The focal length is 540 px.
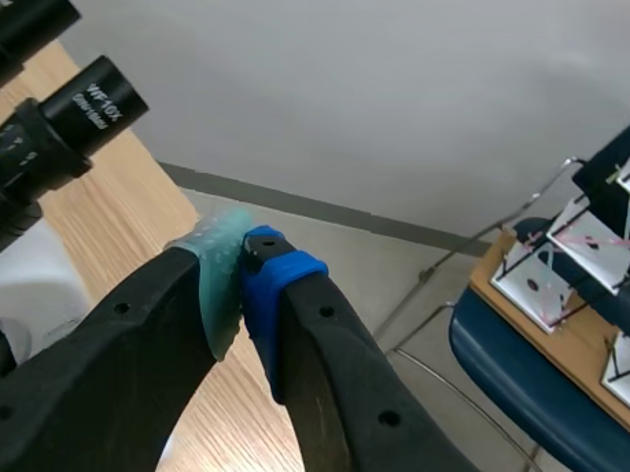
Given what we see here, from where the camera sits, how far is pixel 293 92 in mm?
1170

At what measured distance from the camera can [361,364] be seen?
77 mm

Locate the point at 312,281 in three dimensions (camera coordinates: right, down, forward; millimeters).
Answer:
(-1, 9, 101)

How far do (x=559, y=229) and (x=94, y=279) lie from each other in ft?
2.810

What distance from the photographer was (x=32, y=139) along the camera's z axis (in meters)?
0.200

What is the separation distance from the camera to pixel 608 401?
41.22 inches

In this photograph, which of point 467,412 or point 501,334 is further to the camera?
point 467,412

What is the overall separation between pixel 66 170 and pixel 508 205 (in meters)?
1.405

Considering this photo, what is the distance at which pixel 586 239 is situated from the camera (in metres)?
1.043

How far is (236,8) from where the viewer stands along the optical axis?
38.93 inches

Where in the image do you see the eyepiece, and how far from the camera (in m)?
(98, 103), 0.207 m

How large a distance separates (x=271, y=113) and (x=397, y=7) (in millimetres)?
366

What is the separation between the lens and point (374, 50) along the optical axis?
107.9cm

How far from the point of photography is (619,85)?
114.6cm

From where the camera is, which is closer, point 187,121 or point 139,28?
point 139,28

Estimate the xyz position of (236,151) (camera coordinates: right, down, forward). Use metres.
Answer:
(-0.195, -0.210, 1.331)

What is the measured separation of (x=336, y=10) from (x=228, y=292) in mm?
987

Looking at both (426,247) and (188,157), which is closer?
(188,157)
